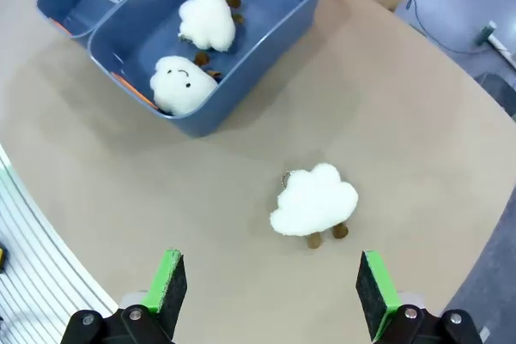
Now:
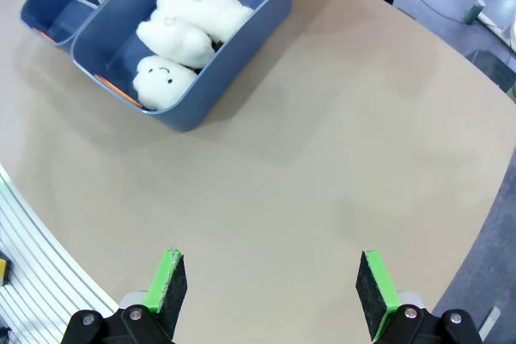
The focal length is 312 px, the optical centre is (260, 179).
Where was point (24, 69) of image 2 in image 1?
[36, 58]
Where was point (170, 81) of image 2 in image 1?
[188, 85]
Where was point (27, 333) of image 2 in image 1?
[19, 324]
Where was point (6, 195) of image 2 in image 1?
[7, 183]
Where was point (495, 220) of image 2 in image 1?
[491, 241]
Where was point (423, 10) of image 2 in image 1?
[435, 28]
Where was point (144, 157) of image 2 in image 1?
[156, 159]
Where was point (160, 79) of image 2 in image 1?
[178, 82]
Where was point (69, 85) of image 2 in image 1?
[83, 79]
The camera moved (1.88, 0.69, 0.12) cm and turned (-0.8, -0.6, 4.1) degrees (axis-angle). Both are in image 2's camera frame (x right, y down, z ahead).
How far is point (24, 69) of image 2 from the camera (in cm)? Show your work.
Match in image 1: (36, 58)
Lens distortion: too large to triangulate
Depth ≈ 44.5 cm
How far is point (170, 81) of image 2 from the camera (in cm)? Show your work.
Match in image 1: (188, 85)
Lens distortion: too large to triangulate
Depth ≈ 34.9 cm
